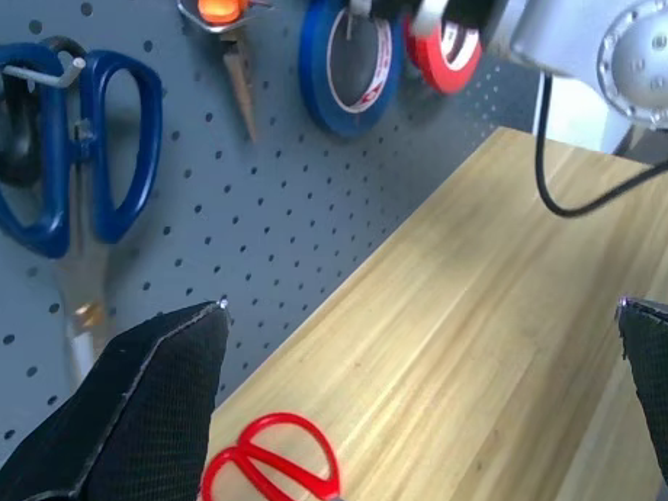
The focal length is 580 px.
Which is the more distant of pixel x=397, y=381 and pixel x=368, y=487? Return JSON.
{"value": "pixel x=397, y=381"}
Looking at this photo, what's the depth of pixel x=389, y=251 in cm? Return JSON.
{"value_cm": 51.3}
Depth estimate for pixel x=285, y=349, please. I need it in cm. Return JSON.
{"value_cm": 44.0}
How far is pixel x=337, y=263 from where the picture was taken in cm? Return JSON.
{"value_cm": 48.4}
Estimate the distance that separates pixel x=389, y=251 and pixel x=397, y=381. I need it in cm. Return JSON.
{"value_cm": 14.4}
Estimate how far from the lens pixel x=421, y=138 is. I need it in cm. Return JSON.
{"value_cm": 53.1}
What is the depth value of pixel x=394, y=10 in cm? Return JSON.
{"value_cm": 26.9}
